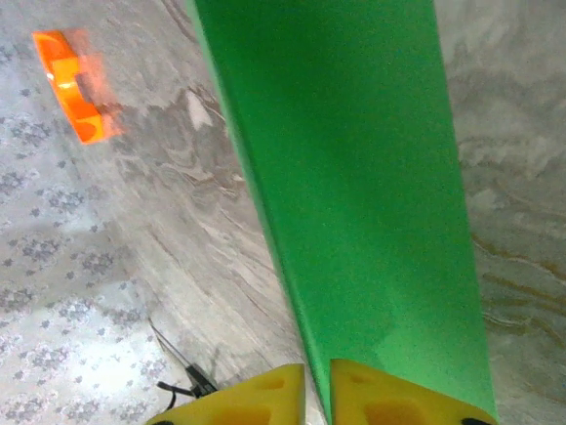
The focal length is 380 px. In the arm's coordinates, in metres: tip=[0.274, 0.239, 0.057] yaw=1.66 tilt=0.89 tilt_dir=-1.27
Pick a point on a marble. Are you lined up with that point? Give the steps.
Marble: at (534, 65)
Going straight down, the gripper lands at: (362, 346)
Gap right in the picture: about 0.014 m
Gap up in the picture: about 0.068 m
Picture right, in the arm's axes = (cos(yaw), sin(yaw)) = (cos(1.66), sin(1.66)) = (-0.089, 0.996)
Picture up, in the arm's axes = (-sin(yaw), cos(yaw)) = (-0.996, -0.089)
Move = gap right * picture right + gap up * picture up = 0.014 * (-0.089, 0.996) + 0.068 * (-0.996, -0.089) = (-0.069, 0.008) m
Goal = tip + move = (0.274, 0.239) + (-0.069, 0.008) = (0.205, 0.247) m
Distance to move = sqrt((-0.069)^2 + 0.008^2) = 0.069 m
Lined up (within 0.02 m)? 0.069 >= 0.02, so no
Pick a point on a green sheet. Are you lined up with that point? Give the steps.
Green sheet: at (333, 88)
Going straight down, the gripper lands at: (362, 346)
Gap right in the picture: about -0.020 m
Gap up in the picture: about 0.062 m
Picture right, in the arm's axes = (cos(yaw), sin(yaw)) = (cos(1.66), sin(1.66)) = (-0.089, 0.996)
Picture up, in the arm's axes = (-sin(yaw), cos(yaw)) = (-0.996, -0.089)
Move = gap right * picture right + gap up * picture up = -0.020 * (-0.089, 0.996) + 0.062 * (-0.996, -0.089) = (-0.060, -0.025) m
Goal = tip + move = (0.274, 0.239) + (-0.060, -0.025) = (0.214, 0.214) m
Distance to move = sqrt((-0.060)^2 + (-0.025)^2) = 0.065 m
Lined up (within 0.02 m)? 0.065 >= 0.02, so no
